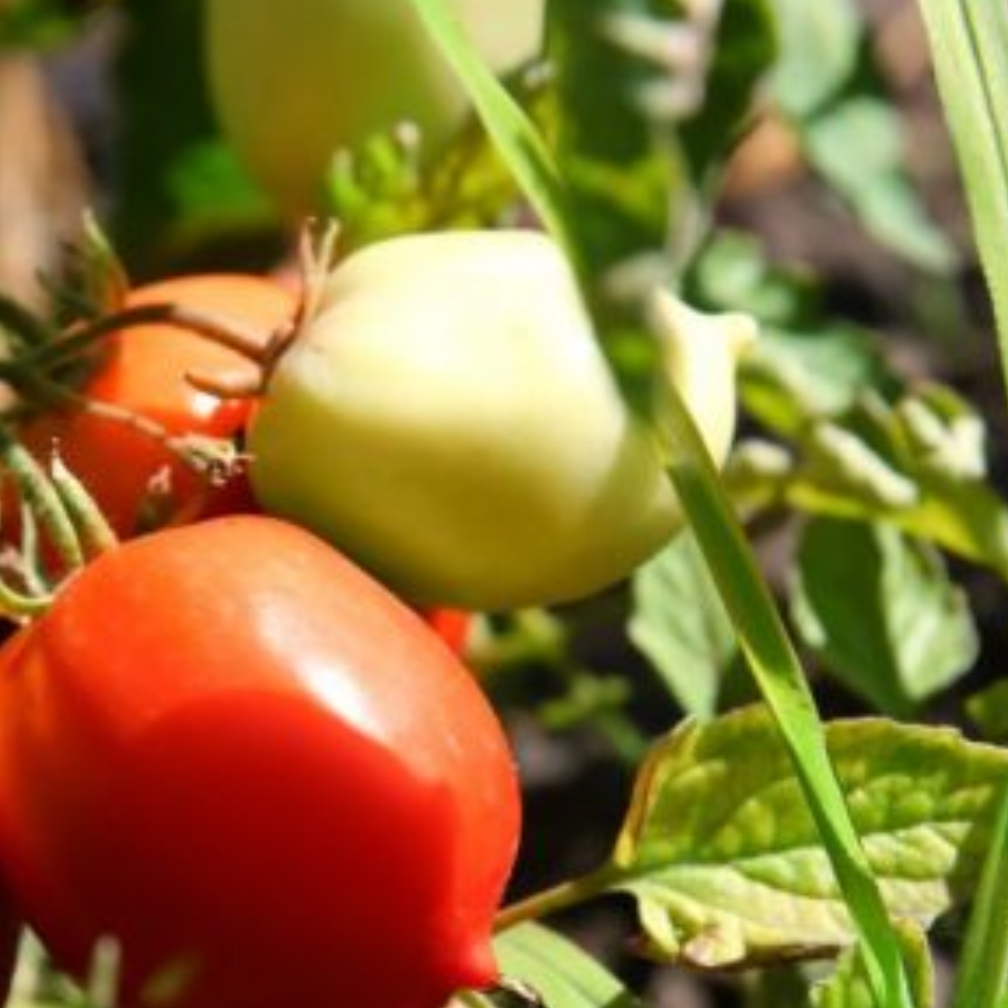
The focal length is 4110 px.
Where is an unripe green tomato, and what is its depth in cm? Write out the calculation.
Pixel: (477, 425)
Endpoints: (260, 407), (726, 442)
Size in pixels = sqrt((726 - 260)^2 + (442 - 407)^2) = 467 px
Real size: about 5.3 cm
Depth = focal length * real size / size in pixels = 4110 * 5.3 / 467 = 46.6 cm
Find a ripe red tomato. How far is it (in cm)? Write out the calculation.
Pixel: (246, 789)
Endpoints: (50, 614), (477, 985)
Size in pixels = sqrt((477 - 50)^2 + (985 - 614)^2) = 566 px
Real size: about 6.0 cm
Depth = focal length * real size / size in pixels = 4110 * 6.0 / 566 = 43.6 cm
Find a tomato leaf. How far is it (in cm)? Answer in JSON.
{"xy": [768, 841], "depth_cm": 47.3}
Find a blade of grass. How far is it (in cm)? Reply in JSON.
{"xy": [799, 743], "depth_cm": 44.1}
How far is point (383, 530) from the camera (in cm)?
46.8
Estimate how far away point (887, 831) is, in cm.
46.8
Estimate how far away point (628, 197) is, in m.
0.360
